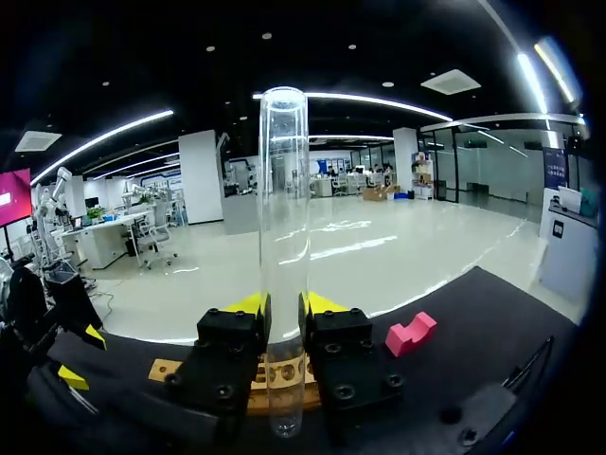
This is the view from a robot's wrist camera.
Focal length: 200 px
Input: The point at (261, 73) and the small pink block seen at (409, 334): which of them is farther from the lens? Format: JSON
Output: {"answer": "point at (261, 73)"}
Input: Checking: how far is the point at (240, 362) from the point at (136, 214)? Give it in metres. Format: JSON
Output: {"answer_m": 3.88}
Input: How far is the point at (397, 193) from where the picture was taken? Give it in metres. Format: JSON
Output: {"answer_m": 5.49}
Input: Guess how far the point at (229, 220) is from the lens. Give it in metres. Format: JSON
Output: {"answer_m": 3.69}
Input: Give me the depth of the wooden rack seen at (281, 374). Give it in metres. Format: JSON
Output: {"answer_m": 0.09}
